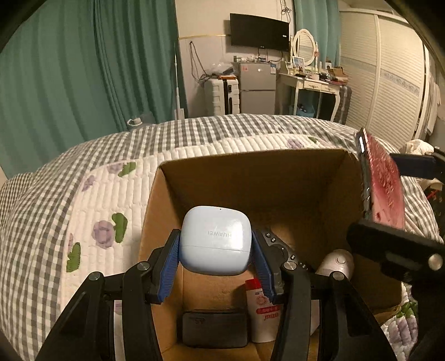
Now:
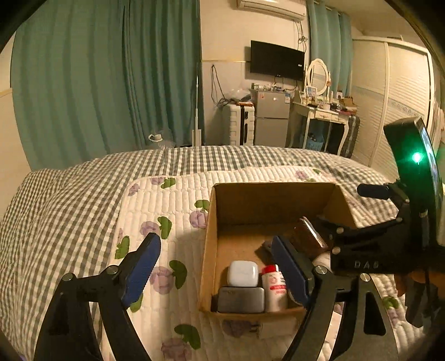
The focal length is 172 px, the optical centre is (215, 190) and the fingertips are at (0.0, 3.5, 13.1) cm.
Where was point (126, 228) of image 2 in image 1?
[77, 232]
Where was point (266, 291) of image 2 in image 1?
[250, 317]
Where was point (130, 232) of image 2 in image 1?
[81, 236]
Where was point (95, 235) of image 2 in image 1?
[44, 245]
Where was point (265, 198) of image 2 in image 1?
[242, 177]
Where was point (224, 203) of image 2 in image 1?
[182, 188]
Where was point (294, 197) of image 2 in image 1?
[287, 171]
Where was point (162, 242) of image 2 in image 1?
[116, 247]
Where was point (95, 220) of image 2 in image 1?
[45, 227]
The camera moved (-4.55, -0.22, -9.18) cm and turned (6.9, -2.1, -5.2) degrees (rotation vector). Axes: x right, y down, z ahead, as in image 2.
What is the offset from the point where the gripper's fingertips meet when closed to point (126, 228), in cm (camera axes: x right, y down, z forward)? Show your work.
In image 1: (77, 232)
Lens distortion: too large to triangulate
Estimated depth ≈ 28.8 cm
Right of the camera ≈ -16.9 cm
Down from the camera ≈ 7.3 cm
From the fingertips = (right, down, depth) - fingertips = (-16.9, 7.3, 28.8) - (0.0, 3.5, 13.1) = (-16.9, 3.8, 15.7) cm
Between the fingers? no
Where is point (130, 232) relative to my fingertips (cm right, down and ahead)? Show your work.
In image 1: (81, 236)
Lens distortion: too large to triangulate
Estimated depth ≈ 28.7 cm
Right of the camera ≈ -16.1 cm
Down from the camera ≈ 7.9 cm
From the fingertips = (right, down, depth) - fingertips = (-16.1, 7.9, 28.7) - (0.0, 3.5, 13.1) = (-16.1, 4.4, 15.6) cm
Between the fingers? no
